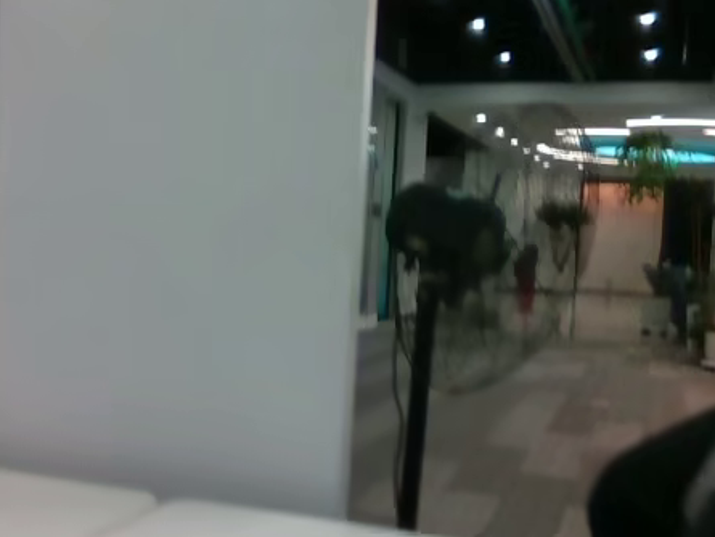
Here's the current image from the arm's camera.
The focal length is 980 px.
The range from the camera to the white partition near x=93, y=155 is 38.1 in.
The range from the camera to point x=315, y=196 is 36.1 in.
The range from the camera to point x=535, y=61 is 279.3 in.
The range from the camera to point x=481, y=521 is 136.2 in.
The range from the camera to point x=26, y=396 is 39.1 in.
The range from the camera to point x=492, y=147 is 278.5 in.
